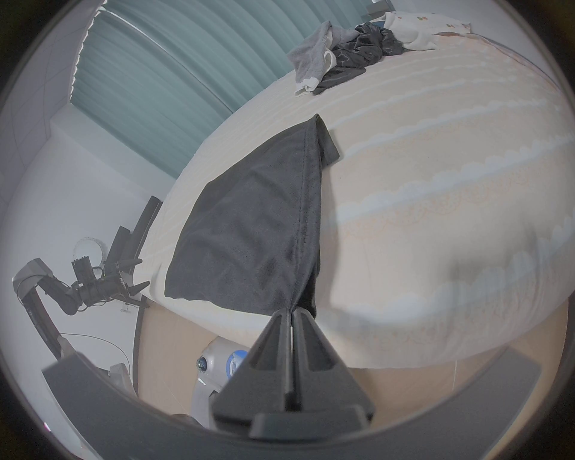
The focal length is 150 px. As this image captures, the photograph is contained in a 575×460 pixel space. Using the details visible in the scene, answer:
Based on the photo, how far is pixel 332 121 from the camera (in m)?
0.193

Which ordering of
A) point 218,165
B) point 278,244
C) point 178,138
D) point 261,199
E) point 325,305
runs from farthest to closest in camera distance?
point 178,138
point 218,165
point 261,199
point 278,244
point 325,305

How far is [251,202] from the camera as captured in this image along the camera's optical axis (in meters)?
0.173

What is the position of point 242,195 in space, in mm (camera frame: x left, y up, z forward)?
(56, 43, 188)

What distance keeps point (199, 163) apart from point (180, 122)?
143.2cm

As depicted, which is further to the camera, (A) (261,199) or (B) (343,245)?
(A) (261,199)

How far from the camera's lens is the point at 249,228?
157 millimetres

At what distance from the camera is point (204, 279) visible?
166 mm

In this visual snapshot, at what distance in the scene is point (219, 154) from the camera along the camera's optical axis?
50.3cm

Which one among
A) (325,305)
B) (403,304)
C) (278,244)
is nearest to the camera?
(403,304)

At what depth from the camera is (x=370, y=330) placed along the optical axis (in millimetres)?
78

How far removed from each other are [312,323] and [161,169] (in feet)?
9.956

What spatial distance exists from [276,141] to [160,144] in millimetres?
2490

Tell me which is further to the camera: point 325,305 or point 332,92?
point 332,92

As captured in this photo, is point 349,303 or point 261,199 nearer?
point 349,303

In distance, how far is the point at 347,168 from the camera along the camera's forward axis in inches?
5.50

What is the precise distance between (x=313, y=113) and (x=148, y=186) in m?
2.740

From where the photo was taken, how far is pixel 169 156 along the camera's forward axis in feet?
5.953

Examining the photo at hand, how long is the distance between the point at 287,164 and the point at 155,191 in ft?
9.044

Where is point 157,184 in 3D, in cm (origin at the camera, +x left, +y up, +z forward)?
(204.5, 71.9, 196.7)

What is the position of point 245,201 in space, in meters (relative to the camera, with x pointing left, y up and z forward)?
(0.049, 0.034, 0.179)

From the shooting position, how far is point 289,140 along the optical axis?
17.8cm

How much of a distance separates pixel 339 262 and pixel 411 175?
0.294 feet
